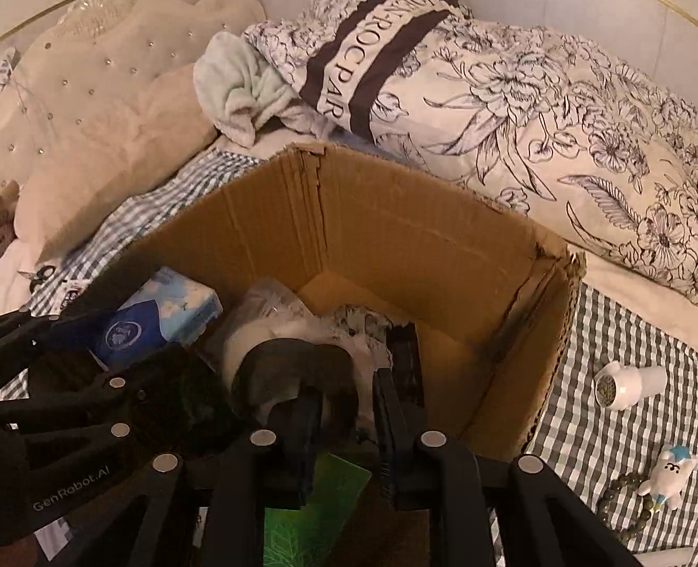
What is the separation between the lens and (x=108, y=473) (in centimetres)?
6.7

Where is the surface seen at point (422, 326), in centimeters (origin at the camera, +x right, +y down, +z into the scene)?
(6.7, 4.0, 29.1)

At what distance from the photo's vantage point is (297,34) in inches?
17.03

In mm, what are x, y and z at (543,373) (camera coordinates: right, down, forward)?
(82, 37, 114)

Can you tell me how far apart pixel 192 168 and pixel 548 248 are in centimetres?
55.8

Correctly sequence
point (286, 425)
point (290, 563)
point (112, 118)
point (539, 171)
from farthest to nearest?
point (112, 118) > point (539, 171) > point (290, 563) > point (286, 425)

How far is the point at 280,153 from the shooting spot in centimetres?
23.4

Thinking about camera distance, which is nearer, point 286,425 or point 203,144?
point 286,425

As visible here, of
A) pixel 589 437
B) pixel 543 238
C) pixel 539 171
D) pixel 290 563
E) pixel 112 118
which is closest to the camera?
pixel 290 563

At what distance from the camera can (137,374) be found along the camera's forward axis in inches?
4.34

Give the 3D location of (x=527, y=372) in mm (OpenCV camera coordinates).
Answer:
(91, 45, 143)

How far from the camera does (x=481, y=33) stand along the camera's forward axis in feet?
1.25

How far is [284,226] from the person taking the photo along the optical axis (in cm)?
27.2

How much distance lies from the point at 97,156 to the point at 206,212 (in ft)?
1.36

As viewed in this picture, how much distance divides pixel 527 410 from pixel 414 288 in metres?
0.17

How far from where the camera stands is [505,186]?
36.5 centimetres

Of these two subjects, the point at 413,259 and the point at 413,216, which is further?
the point at 413,259

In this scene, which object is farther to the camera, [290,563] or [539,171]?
[539,171]

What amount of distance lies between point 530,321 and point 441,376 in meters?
0.10

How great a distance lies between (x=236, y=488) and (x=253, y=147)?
61.9 cm

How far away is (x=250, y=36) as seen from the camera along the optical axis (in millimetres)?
498

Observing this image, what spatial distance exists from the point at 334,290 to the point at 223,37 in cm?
64.3

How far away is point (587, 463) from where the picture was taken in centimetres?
19.7
